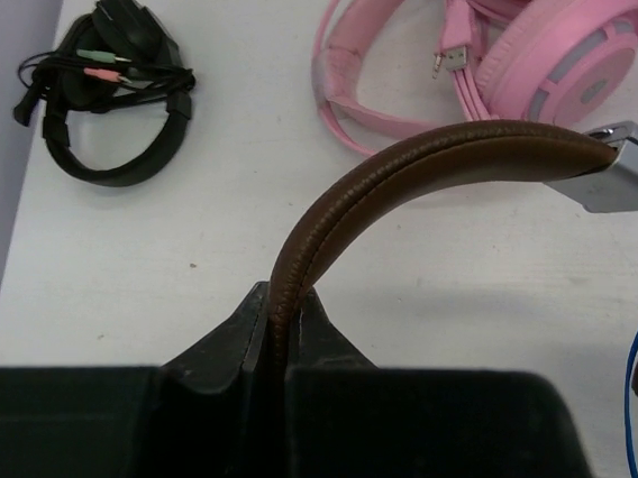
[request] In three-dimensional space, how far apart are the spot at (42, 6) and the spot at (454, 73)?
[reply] It's about 21.5 inches.
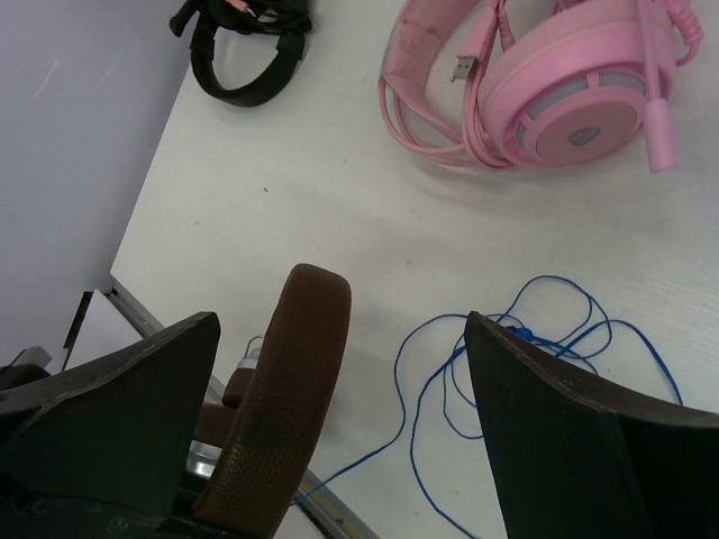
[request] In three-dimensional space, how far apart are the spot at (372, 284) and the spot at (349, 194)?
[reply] It's about 3.6 inches.
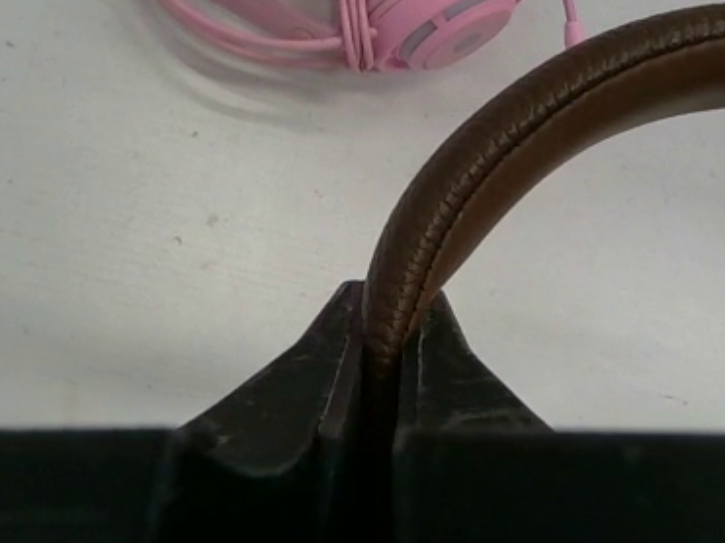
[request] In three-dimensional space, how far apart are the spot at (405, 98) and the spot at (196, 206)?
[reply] It's about 5.3 inches.
